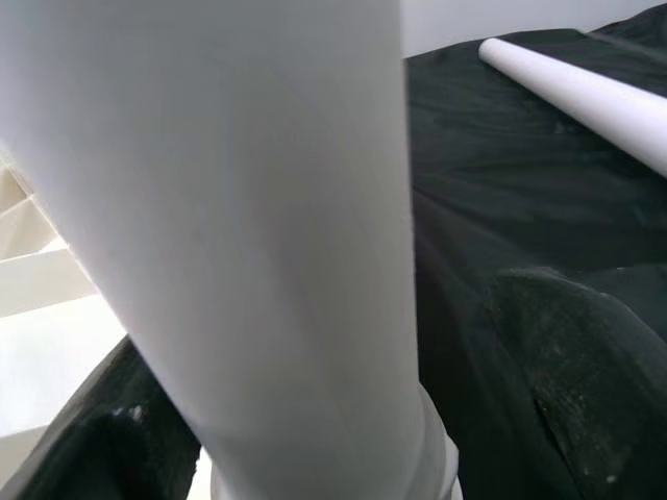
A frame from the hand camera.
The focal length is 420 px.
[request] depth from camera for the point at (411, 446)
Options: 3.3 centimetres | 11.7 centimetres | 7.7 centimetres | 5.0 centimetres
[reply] 7.7 centimetres
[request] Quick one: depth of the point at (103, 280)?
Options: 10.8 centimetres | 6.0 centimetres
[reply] 6.0 centimetres
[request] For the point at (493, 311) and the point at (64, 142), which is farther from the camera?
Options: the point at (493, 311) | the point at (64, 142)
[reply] the point at (493, 311)
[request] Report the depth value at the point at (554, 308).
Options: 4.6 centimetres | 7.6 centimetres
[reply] 7.6 centimetres
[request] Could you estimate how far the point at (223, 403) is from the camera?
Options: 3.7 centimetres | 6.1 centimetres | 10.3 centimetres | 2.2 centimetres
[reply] 6.1 centimetres
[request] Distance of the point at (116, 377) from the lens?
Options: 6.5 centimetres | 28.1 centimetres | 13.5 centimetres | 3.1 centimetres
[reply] 6.5 centimetres
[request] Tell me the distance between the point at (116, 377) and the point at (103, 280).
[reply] 1.6 centimetres.
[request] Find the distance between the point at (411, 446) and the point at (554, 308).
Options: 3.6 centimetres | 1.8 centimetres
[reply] 3.6 centimetres
